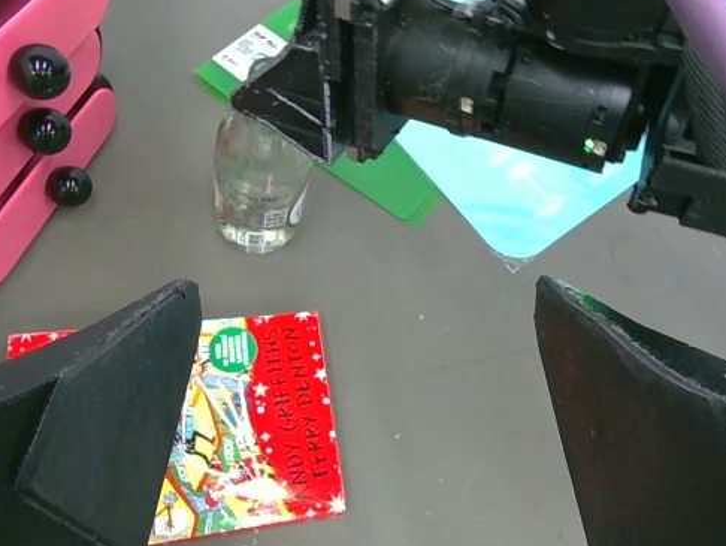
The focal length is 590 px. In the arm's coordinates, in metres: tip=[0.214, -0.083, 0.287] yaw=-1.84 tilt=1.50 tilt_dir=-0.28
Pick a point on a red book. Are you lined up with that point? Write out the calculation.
Red book: at (256, 458)
Going straight down, the gripper lands at: (288, 489)
Gap right in the image ≈ -0.021 m
Gap up in the image ≈ 0.016 m
Image right, in the arm's axes = (cos(yaw), sin(yaw)) = (cos(-1.84), sin(-1.84)) = (-0.266, -0.964)
Image up, in the arm's axes = (-sin(yaw), cos(yaw)) = (0.964, -0.266)
Move = gap right × image right + gap up × image up = -0.021 × (-0.266, -0.964) + 0.016 × (0.964, -0.266) = (0.021, 0.016) m
Target = tip + move = (0.214, -0.083) + (0.021, 0.016) = (0.235, -0.067) m
Length of the move = √(0.021² + 0.016²) = 0.026 m
Lined up (within 0.02 m)? 0.026 ≥ 0.02, so no
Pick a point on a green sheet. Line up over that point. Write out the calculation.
Green sheet: at (392, 181)
Going straight down, the gripper lands at: (288, 489)
Gap right in the image ≈ 0.071 m
Gap up in the image ≈ 0.257 m
Image right, in the arm's axes = (cos(yaw), sin(yaw)) = (cos(-1.84), sin(-1.84)) = (-0.266, -0.964)
Image up, in the arm's axes = (-sin(yaw), cos(yaw)) = (0.964, -0.266)
Move = gap right × image right + gap up × image up = 0.071 × (-0.266, -0.964) + 0.257 × (0.964, -0.266) = (0.229, -0.137) m
Target = tip + move = (0.214, -0.083) + (0.229, -0.137) = (0.443, -0.220) m
Length of the move = √(0.229² + (-0.137)²) = 0.267 m
Lined up before moving (within 0.02 m)? 0.267 ≥ 0.02, so no
